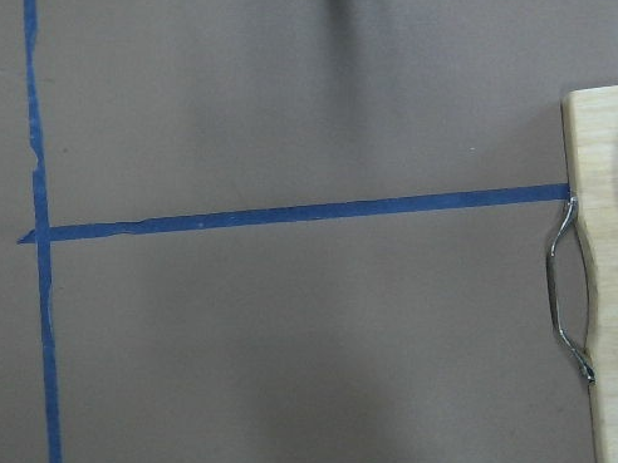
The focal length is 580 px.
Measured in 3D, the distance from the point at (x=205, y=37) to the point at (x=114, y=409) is 26.3 centimeters.
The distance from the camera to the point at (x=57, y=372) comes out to 40.6 centimeters.
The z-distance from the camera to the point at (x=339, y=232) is 38.4 centimeters.
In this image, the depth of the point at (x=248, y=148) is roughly 39.3 centimeters.
